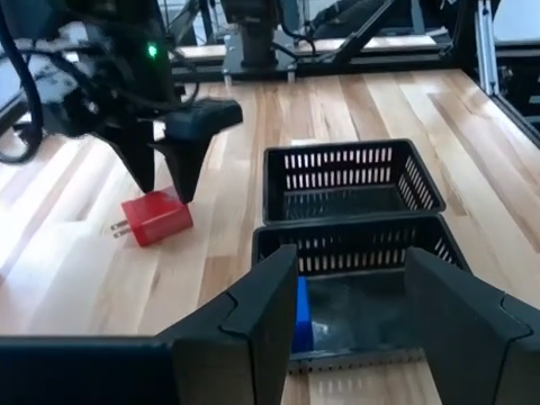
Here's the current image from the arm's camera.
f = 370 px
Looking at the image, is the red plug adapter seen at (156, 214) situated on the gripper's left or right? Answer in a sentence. The answer is left.
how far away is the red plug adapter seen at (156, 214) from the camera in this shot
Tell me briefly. Depth: 36.0cm.
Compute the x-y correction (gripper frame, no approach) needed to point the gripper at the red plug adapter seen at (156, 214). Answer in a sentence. You'd move 17.1cm to the left and 7.6cm down.
